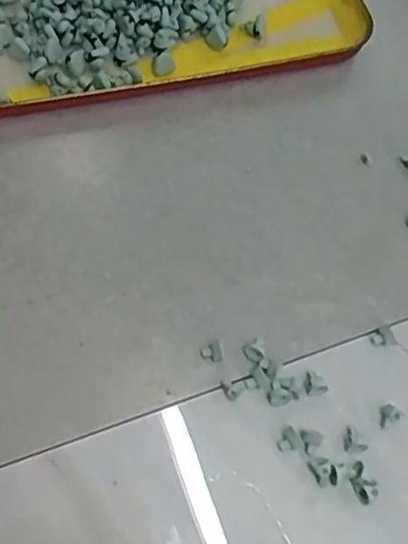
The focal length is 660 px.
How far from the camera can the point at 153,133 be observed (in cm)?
32.1

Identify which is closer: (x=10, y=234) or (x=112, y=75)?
(x=10, y=234)

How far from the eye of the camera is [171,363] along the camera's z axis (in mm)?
280

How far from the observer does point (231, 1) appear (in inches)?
13.73

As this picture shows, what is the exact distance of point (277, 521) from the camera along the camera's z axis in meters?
0.26

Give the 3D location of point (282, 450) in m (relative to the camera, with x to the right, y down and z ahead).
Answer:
(0.030, 0.069, 0.273)

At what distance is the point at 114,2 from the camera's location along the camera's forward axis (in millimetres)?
333

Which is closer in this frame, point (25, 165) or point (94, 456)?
point (94, 456)

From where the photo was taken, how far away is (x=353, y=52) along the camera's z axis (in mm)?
351

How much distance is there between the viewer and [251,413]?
0.28 m

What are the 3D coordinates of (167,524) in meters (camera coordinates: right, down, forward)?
(-0.014, 0.093, 0.257)

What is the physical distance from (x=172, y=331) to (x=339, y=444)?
0.261 feet

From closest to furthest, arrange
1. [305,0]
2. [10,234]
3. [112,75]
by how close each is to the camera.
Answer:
[10,234]
[112,75]
[305,0]

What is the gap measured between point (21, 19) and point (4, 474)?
0.731ft

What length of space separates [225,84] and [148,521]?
20.9 cm

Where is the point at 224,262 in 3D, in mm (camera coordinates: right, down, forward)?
(9, -4, 301)

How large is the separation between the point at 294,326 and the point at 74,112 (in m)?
0.15

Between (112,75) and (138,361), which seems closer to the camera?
(138,361)

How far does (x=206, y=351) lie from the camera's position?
0.923ft

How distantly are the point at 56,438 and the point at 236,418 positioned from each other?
7.2cm

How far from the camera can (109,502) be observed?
257 millimetres

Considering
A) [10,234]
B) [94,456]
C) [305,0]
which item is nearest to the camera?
[94,456]

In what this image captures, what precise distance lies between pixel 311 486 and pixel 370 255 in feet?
0.34
